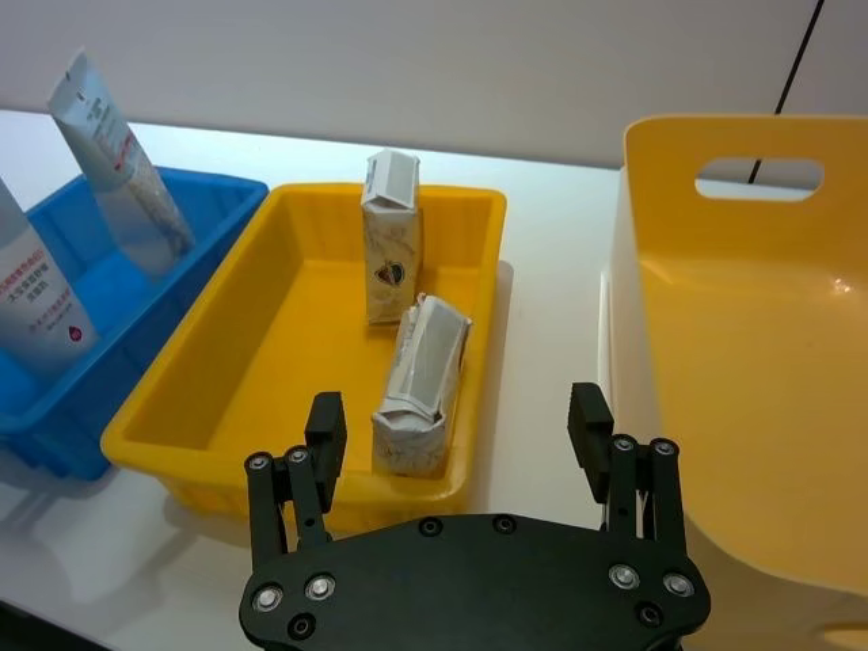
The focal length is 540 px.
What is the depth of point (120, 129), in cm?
32.9
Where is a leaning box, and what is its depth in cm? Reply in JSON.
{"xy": [423, 381], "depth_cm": 19.7}
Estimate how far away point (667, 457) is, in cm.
14.6
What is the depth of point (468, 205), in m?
0.38
